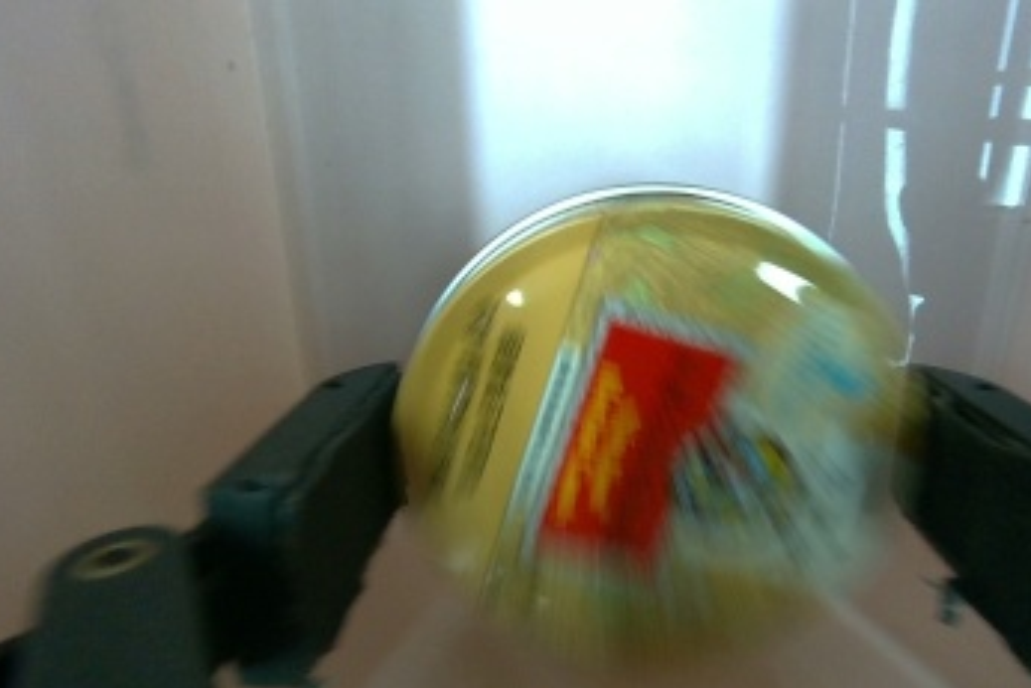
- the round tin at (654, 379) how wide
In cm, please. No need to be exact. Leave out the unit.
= 5
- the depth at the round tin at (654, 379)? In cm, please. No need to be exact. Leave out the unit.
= 7
